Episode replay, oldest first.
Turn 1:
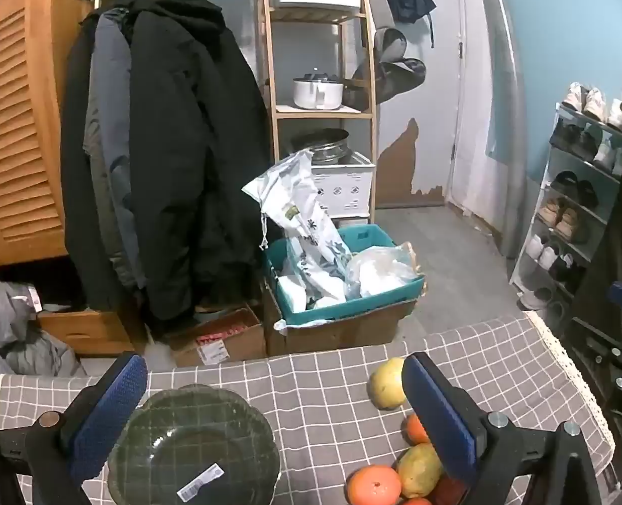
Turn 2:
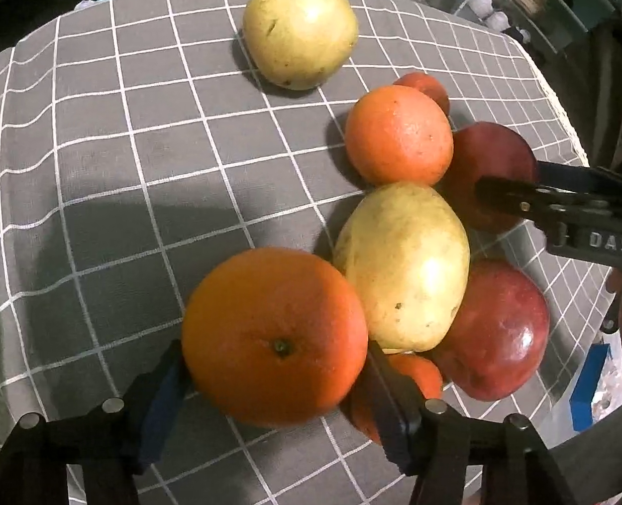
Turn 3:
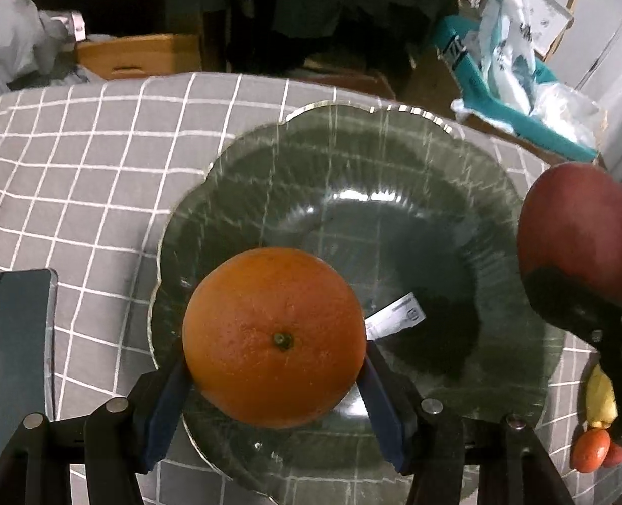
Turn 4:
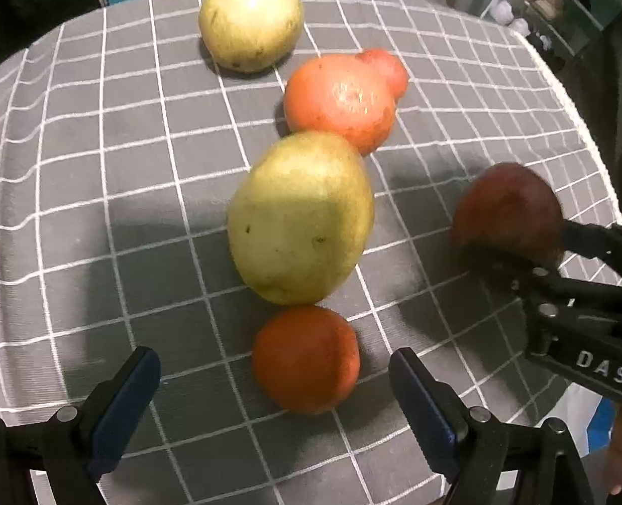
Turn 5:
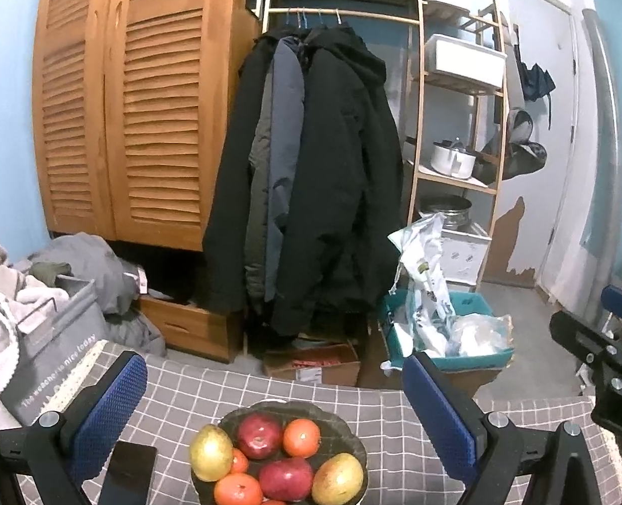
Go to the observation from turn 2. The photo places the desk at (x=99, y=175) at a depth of 11.5 centimetres.
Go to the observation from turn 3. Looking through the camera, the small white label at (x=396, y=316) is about 19.1 centimetres away.
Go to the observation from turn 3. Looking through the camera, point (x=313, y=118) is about 19.9 centimetres away.
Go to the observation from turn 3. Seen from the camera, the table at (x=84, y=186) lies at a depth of 18.9 centimetres.
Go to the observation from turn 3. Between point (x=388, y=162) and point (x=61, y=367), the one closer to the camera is point (x=61, y=367).
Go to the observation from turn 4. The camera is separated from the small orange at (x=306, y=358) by 10.8 centimetres.
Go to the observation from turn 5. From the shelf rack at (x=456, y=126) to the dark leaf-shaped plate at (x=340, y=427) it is 110.1 centimetres.
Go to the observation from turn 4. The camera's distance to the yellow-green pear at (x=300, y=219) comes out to 10.4 centimetres.
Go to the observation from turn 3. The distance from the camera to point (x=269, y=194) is 19.7 centimetres.
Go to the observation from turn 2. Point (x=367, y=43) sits 21.0 centimetres from the camera.
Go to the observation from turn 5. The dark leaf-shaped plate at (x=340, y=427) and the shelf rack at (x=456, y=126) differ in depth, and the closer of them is the dark leaf-shaped plate.
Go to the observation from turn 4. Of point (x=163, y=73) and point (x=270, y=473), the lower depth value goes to point (x=270, y=473).
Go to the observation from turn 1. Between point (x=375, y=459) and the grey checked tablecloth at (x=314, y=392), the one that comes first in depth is point (x=375, y=459).
